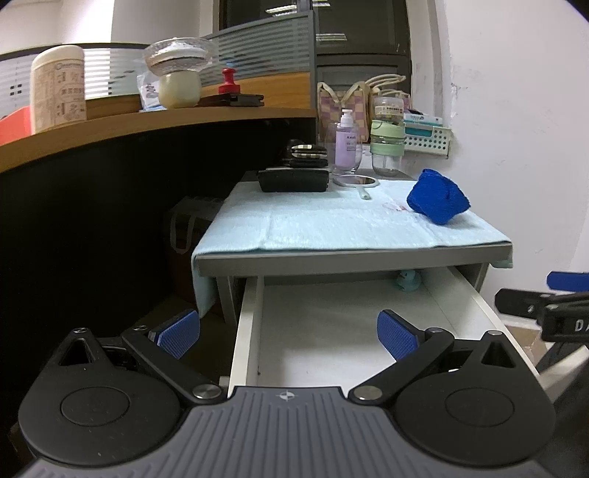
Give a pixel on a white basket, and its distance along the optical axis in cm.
(x=427, y=138), 66.7 centimeters
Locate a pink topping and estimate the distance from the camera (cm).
No pink topping visible.
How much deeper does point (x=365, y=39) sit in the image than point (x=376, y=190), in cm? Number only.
82.1
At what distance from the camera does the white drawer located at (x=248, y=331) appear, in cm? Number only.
28.6
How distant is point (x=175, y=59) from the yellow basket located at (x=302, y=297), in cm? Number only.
Not in this picture.
